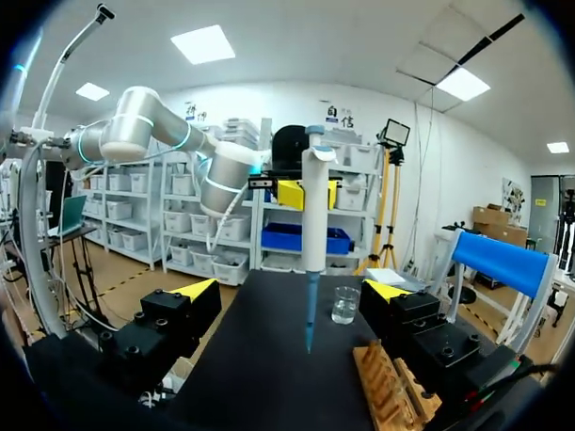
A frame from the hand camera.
what depth is the spot at (x=367, y=332) at
(Unit: centimeters)
=> Close to 39 centimeters.
How much further from the lens than the spot at (x=246, y=202) is the spot at (x=268, y=216)? (Unit: centimeters)
=> Depth difference is 52 centimeters.
Give me the range from the camera to the spot at (x=386, y=69). (Unit: centimeters)
=> Looks like 162 centimeters.
dist the spot at (x=352, y=123) to the spot at (x=246, y=202)? (Unit: centimeters)
=> Straight line: 166 centimeters.
What's the distance to the spot at (x=352, y=123) from the camera position? (Unit: centimeters)
=> 226 centimeters.
Where along the depth axis is the spot at (x=141, y=207), counting from the camera? (Unit: centimeters)
=> Somewhere near 253 centimeters.
